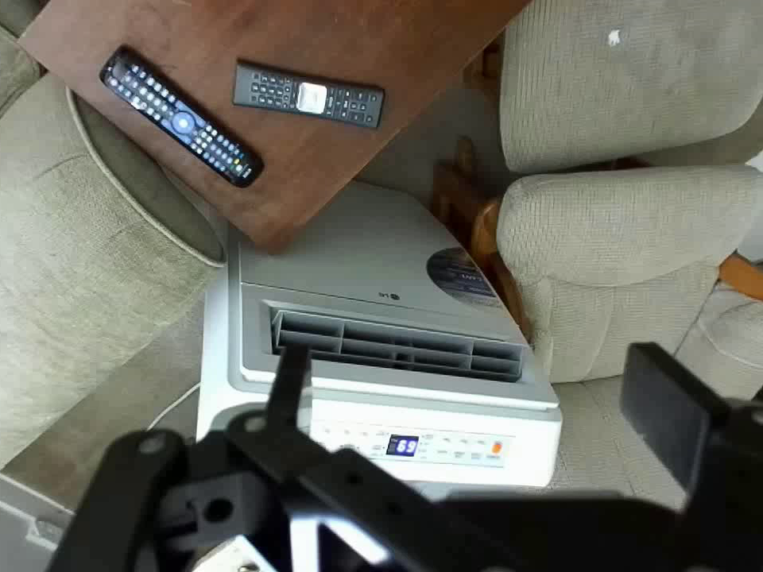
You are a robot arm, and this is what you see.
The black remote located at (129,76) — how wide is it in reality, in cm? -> about 5.0 centimetres
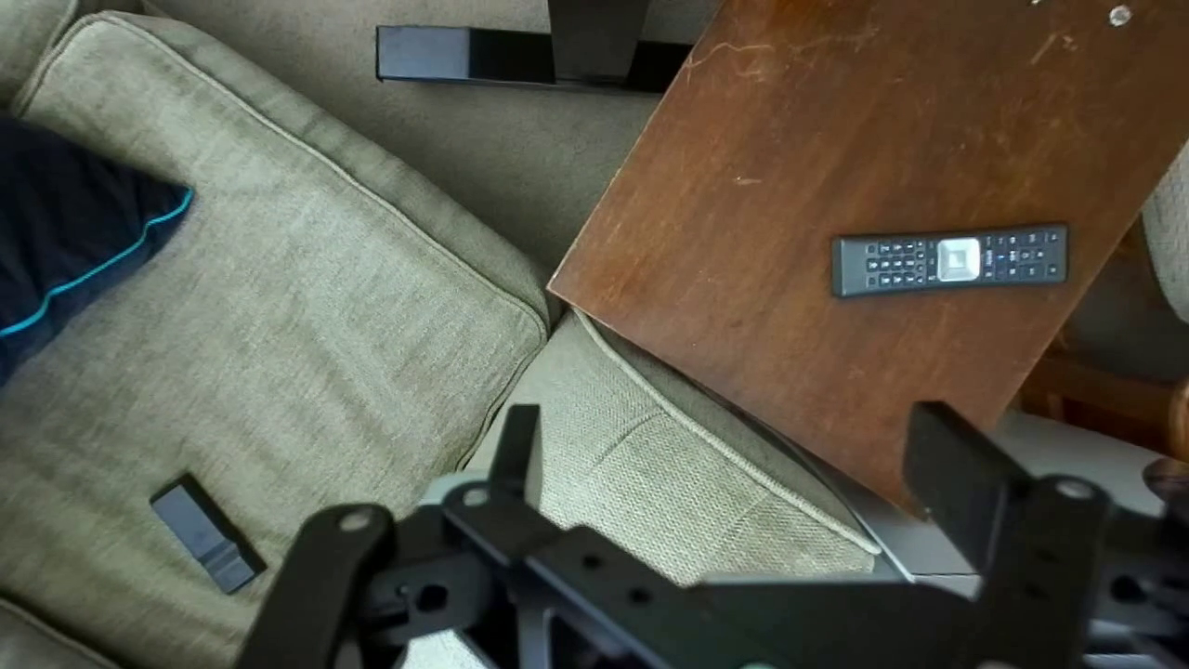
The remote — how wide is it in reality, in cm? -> about 4.5 centimetres
